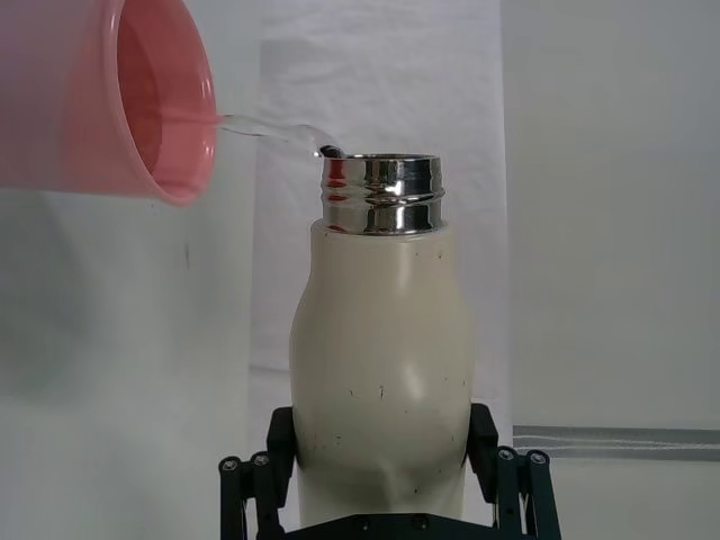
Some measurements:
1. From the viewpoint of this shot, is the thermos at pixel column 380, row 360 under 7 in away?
Yes.
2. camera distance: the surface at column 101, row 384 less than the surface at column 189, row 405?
Yes.
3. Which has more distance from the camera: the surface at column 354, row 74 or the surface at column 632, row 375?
The surface at column 632, row 375.
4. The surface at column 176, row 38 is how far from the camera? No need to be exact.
6 in.
